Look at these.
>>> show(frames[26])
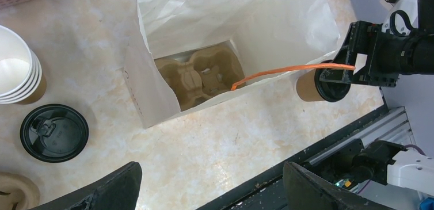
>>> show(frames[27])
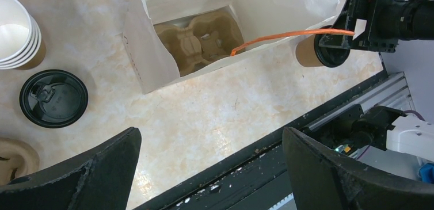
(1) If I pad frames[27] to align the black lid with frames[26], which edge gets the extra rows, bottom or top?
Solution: Top
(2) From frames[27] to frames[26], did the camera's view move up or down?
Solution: Up
